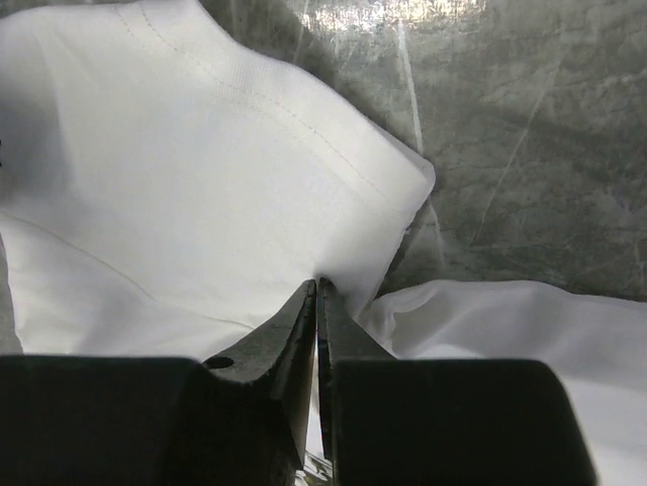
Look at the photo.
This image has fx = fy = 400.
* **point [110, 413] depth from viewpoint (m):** 0.031
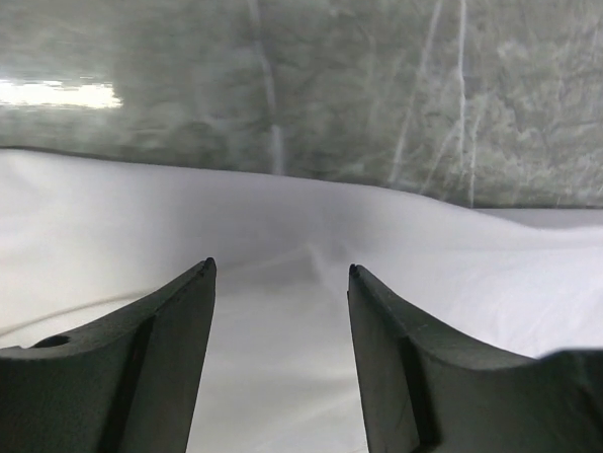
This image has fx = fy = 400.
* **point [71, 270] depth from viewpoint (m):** 0.161
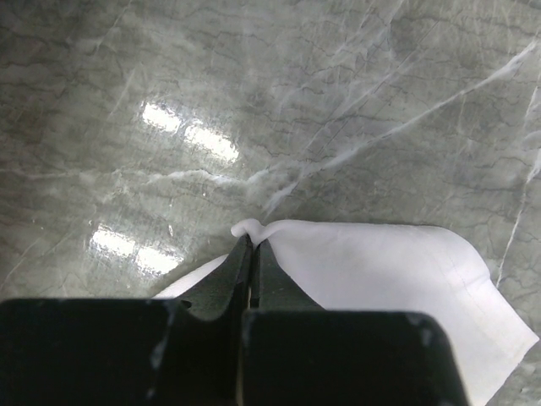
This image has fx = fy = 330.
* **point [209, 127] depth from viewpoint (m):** 0.170
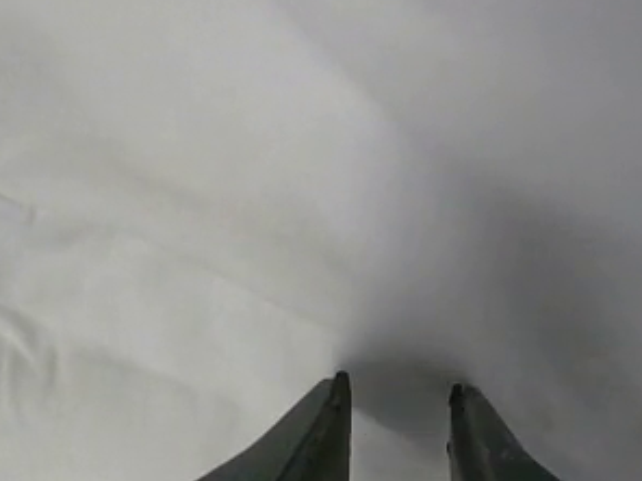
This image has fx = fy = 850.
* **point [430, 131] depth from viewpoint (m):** 0.139
